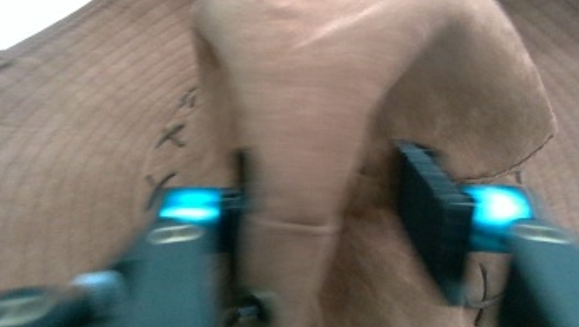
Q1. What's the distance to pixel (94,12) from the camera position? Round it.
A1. 0.21 m

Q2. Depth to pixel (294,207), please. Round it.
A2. 0.08 m

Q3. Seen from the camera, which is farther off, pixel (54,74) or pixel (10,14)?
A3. pixel (10,14)

